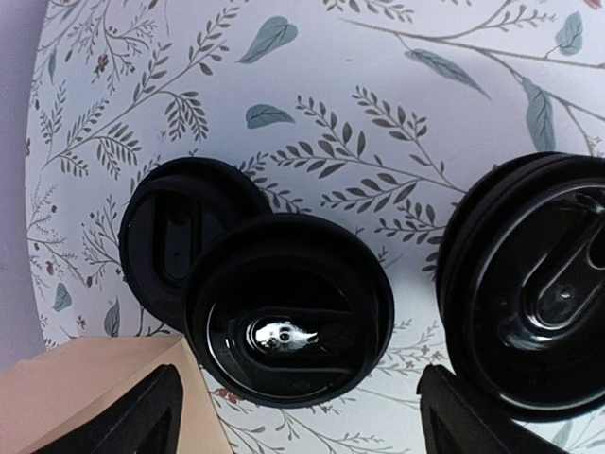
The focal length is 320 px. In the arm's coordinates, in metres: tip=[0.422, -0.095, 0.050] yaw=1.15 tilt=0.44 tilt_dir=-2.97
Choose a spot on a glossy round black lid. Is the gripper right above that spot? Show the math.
Glossy round black lid: at (288, 298)
Where the gripper would land: (314, 357)
Gap right in the picture ≈ -0.009 m
Gap up in the picture ≈ 0.025 m
Picture right, in the arm's axes = (cos(yaw), sin(yaw)) = (cos(1.15), sin(1.15)) = (0.408, 0.913)
Picture up, in the arm's axes = (-sin(yaw), cos(yaw)) = (-0.913, 0.408)
Move = gap right · picture right + gap up · picture up = -0.009 · (0.408, 0.913) + 0.025 · (-0.913, 0.408) = (-0.026, 0.002) m
Goal = tip + move = (0.422, -0.095) + (-0.026, 0.002) = (0.396, -0.093) m
Length of the move = √((-0.026)² + 0.002²) = 0.026 m
Lined up (within 0.02 m)? 0.026 ≥ 0.02, so no
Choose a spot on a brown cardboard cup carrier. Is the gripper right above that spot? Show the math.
Brown cardboard cup carrier: at (55, 392)
Where the gripper would land: (314, 357)
Gap right in the picture ≈ -0.100 m
Gap up in the picture ≈ -0.019 m
Picture right, in the arm's axes = (cos(yaw), sin(yaw)) = (cos(1.15), sin(1.15)) = (0.408, 0.913)
Picture up, in the arm's axes = (-sin(yaw), cos(yaw)) = (-0.913, 0.408)
Move = gap right · picture right + gap up · picture up = -0.100 · (0.408, 0.913) + (-0.019) · (-0.913, 0.408) = (-0.023, -0.099) m
Goal = tip + move = (0.422, -0.095) + (-0.023, -0.099) = (0.399, -0.194) m
Length of the move = √((-0.023)² + (-0.099)²) = 0.102 m
Lined up (within 0.02 m)? 0.102 ≥ 0.02, so no
